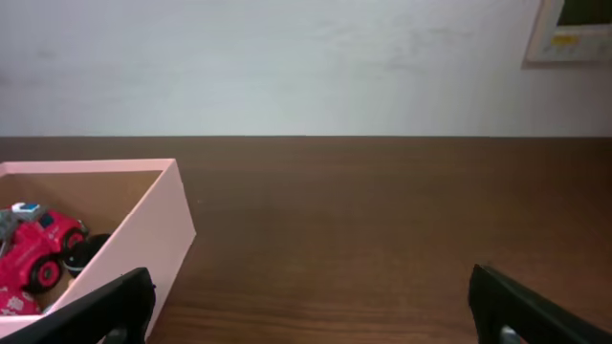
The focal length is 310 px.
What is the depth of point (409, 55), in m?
0.538
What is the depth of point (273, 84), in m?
0.588
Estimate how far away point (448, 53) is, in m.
0.529
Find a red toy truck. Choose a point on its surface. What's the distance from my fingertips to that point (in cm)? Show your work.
Where the fingertips would meet: pixel (302, 284), depth ≈ 9.5 cm
Red toy truck: pixel (39, 232), depth ≈ 30.1 cm
Ahead = object depth − fingertip depth = 30.1 − 9.5 = 20.6 cm
Right of the fingertips ≈ -25.8 cm
Down from the fingertips ≈ 2.6 cm
Total distance = √(ahead² + right² + down²) = √(20.6² + (-25.8)² + 2.6²) = 33.1 cm
